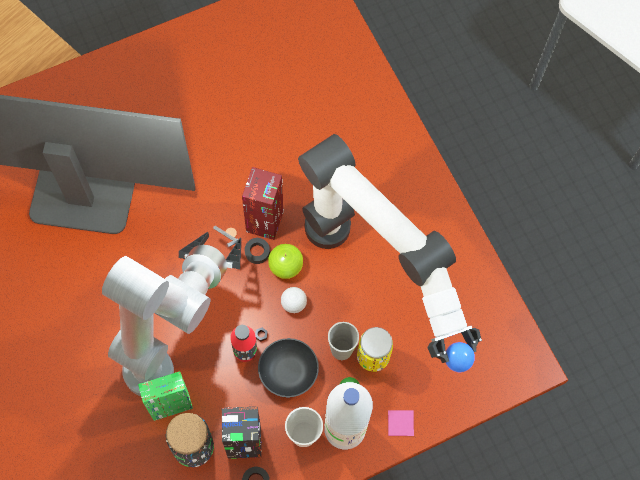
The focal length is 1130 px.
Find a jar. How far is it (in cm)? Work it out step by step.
Position in the image: (374, 349)
Opposite edges: (359, 344), (390, 353)
Apparent span = √((390 - 359)² + (353 - 344)²) = 32 px
Actual span ≈ 6.6 cm
Depth = focal length × actual span / apparent span = 1130 × 6.6 / 32 = 233.1 cm
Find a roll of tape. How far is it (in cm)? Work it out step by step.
Position in the image: (257, 243)
Opposite edges: (257, 238), (257, 263)
Apparent span = 263 - 238 = 25 px
Actual span ≈ 5.7 cm
Depth = focal length × actual span / apparent span = 1130 × 5.7 / 25 = 257.6 cm
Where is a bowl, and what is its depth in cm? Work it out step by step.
Position in the image: (288, 367)
Opposite edges: (258, 367), (318, 367)
Apparent span = 318 - 258 = 60 px
Actual span ≈ 12.8 cm
Depth = focal length × actual span / apparent span = 1130 × 12.8 / 60 = 241.1 cm
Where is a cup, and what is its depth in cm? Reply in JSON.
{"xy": [304, 426], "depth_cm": 237.6}
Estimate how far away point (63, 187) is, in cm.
244.9
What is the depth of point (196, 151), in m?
2.601
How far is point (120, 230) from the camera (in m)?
2.519
